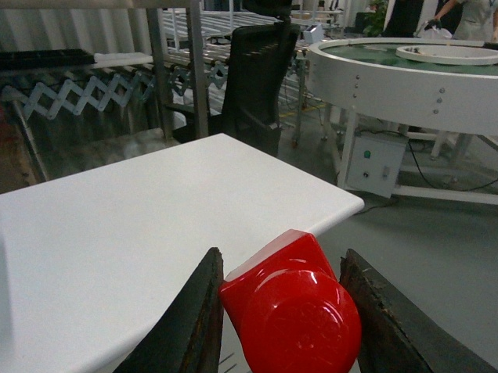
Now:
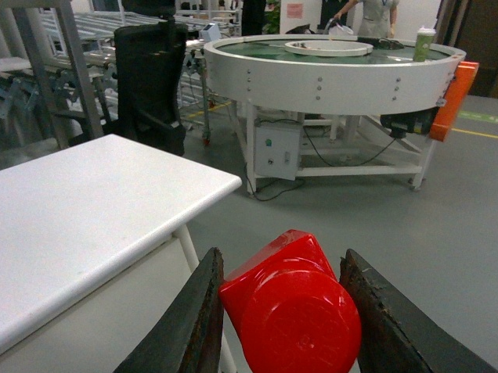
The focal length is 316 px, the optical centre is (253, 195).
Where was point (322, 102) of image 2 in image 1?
[440, 117]
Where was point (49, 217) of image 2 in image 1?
[167, 215]
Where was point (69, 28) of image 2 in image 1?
[195, 27]
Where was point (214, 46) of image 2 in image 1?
[319, 48]
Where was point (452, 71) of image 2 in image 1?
out of view
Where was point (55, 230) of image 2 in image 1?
[173, 230]
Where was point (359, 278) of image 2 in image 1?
on the gripper
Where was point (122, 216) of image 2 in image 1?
[237, 225]
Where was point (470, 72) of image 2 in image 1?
out of view
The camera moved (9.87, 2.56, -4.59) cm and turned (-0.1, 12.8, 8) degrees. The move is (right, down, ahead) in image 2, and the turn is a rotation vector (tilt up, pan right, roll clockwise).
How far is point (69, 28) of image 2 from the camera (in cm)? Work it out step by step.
Match in image 1: (195, 27)
Lens distortion: small
With the camera's turn undone = (195, 27) rotated by (0.1, -12.8, -8) degrees = (92, 29)
Shift in x = 92 - 69 = 23 px
Pixels from centre = 92 - 253 = -161 px
Depth = (focal length * move right - pixels from centre * move ahead) / shift = (316 * 9.87 - (-161) * (-4.59)) / 23 = (3118.92 - 738.99) / 23 = 2379.93 / 23 = 103.5 cm
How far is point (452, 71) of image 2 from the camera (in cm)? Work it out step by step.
Match in image 1: out of view, so can't triangulate
Estimated depth ≈ 169.6 cm
